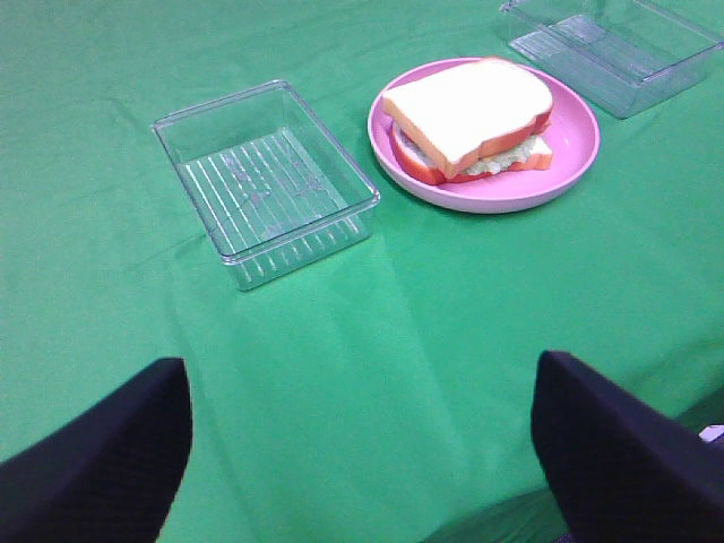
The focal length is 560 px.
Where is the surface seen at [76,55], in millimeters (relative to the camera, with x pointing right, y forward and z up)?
(-337, 670, 227)

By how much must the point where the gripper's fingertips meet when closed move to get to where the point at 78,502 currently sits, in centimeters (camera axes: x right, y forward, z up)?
(-3.7, -4.6, -0.2)

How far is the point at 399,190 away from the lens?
1.670 ft

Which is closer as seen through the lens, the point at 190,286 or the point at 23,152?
the point at 190,286

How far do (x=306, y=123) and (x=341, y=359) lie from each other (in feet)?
0.77

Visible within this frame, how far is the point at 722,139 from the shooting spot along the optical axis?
0.54m

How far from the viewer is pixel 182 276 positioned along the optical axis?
450 mm

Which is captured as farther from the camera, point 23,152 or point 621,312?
point 23,152

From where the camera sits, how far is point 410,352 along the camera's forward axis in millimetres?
400

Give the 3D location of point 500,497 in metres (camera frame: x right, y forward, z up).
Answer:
(0.085, 0.338, -0.151)

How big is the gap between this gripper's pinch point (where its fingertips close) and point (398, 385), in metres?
0.27

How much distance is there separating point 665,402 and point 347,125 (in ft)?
1.22

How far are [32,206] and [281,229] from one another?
0.23 metres

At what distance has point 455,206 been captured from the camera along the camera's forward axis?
47.5 centimetres

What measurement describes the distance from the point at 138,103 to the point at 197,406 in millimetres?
370

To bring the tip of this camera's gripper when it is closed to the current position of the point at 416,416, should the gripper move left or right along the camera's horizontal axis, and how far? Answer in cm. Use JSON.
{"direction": "right", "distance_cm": 3.8}

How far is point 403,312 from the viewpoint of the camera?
423 millimetres

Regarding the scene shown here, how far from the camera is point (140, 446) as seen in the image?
0.313 ft

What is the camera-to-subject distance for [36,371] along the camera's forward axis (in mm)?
398

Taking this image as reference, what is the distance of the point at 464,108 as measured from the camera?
0.50m

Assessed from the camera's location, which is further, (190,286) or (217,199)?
(217,199)

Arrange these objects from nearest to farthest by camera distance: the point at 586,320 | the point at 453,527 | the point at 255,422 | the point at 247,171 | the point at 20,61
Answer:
the point at 453,527
the point at 255,422
the point at 586,320
the point at 247,171
the point at 20,61

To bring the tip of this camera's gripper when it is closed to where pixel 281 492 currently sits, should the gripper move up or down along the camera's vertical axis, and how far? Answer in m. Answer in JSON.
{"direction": "down", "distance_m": 0.117}

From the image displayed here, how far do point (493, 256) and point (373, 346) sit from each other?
0.425ft

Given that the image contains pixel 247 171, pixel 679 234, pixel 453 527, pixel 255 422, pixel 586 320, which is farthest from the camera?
pixel 247 171

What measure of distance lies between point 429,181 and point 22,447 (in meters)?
0.36

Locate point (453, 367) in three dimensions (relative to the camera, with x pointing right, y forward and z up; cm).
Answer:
(6.6, 39.3, -8.5)
